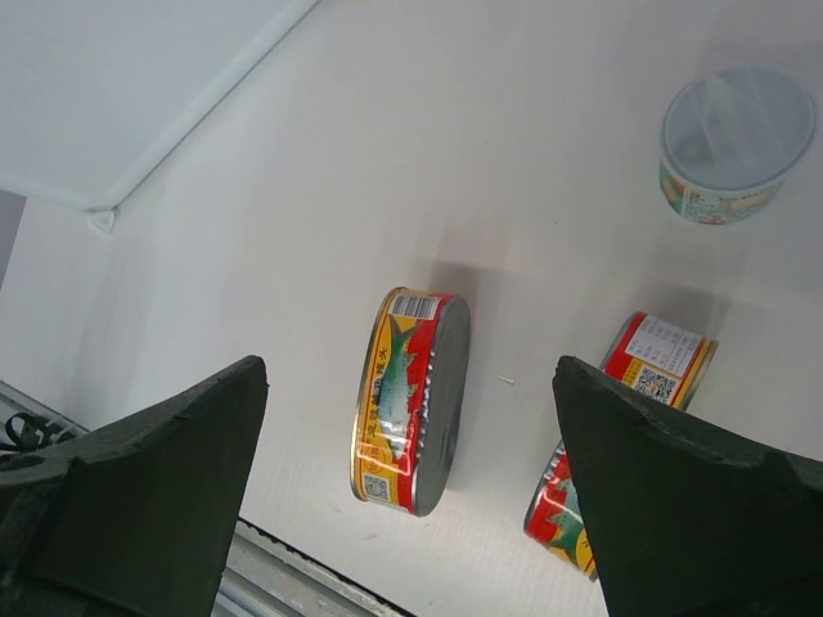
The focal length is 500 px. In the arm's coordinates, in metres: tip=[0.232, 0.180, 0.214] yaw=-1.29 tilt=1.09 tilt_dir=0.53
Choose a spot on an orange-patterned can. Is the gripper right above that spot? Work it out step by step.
Orange-patterned can: pixel (406, 418)
Where the gripper would land: (543, 371)
Gap right in the image ≈ -0.068 m
Gap up in the image ≈ -0.028 m
Image right, in the arm's axes = (cos(yaw), sin(yaw)) = (cos(-1.29), sin(-1.29)) = (0.277, -0.961)
Image up, in the arm's axes = (-sin(yaw), cos(yaw)) = (0.961, 0.277)
Move = gap right · image right + gap up · image up = -0.068 · (0.277, -0.961) + (-0.028) · (0.961, 0.277) = (-0.046, 0.058) m
New position = tip + move = (0.232, 0.180) + (-0.046, 0.058) = (0.186, 0.238) m
Length of the move = √((-0.046)² + 0.058²) = 0.074 m
Lined up (within 0.02 m)? 0.074 ≥ 0.02, so no
